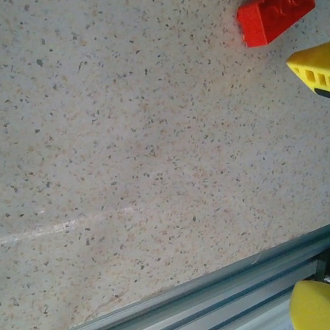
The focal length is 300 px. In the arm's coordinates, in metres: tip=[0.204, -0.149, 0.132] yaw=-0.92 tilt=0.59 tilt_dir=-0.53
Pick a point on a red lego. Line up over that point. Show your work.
Red lego: at (273, 17)
Spot straight below the gripper: (42, 195)
Offset right in the image ≈ 0.178 m
Offset up in the image ≈ 0.122 m
Image right, in the arm's axes = (cos(yaw), sin(yaw)) = (cos(-0.92), sin(-0.92)) = (0.606, -0.796)
Image up, in the arm's axes = (-sin(yaw), cos(yaw)) = (0.796, 0.606)
Move = offset right · image right + offset up · image up = 0.178 · (0.606, -0.796) + 0.122 · (0.796, 0.606) = (0.205, -0.068) m
Target = tip + move = (0.204, -0.149) + (0.205, -0.068) = (0.409, -0.217) m
Length of the move = √(0.205² + (-0.068)²) = 0.216 m
Lined up before moving (within 0.02 m)? 0.216 ≥ 0.02, so no
